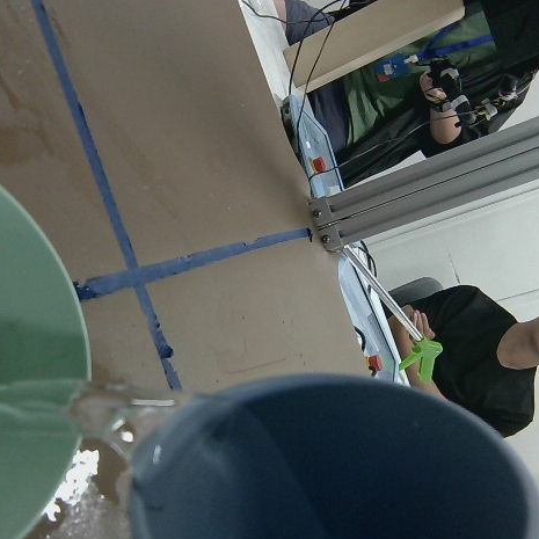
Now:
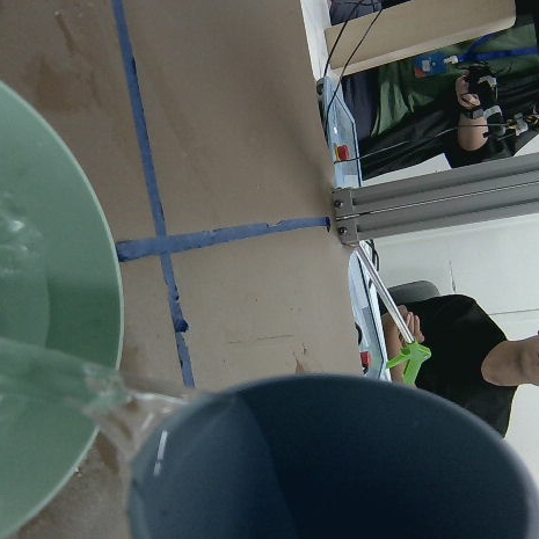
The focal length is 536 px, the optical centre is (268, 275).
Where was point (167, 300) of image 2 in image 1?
[148, 329]
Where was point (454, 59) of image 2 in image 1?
[414, 58]
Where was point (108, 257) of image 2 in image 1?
[66, 293]
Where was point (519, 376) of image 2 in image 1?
[536, 356]
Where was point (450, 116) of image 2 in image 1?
[421, 113]
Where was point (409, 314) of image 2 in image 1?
[416, 313]
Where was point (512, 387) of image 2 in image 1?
[532, 369]
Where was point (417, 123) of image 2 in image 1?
[390, 125]
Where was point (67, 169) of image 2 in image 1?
[13, 214]
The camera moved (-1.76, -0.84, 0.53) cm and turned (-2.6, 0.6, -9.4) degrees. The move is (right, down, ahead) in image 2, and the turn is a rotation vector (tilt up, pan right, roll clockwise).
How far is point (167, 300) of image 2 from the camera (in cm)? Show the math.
Same point in image 1: (148, 329)
Lens distortion: small
Without the rotation = (148, 329) rotated by (2.6, -0.6, 9.4) degrees = (137, 284)
Parallax in x = 137 - 167 = -30 px
Pixels from centre = 137 - 268 = -131 px
Depth = (focal length * move right - pixels from centre * move ahead) / parallax = (536 * (-1.76) - (-131) * 0.53) / (-30) = (-943.36 - (-69.43)) / (-30) = -873.93 / (-30) = 29.1 cm
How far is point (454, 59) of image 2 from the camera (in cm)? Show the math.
Same point in image 1: (414, 58)
Lens distortion: small
Without the rotation = (414, 58) rotated by (2.6, -0.6, 9.4) degrees = (447, 57)
Parallax in x = 447 - 454 = -7 px, too small to triangulate
Depth by eye ≈ 148.9 cm
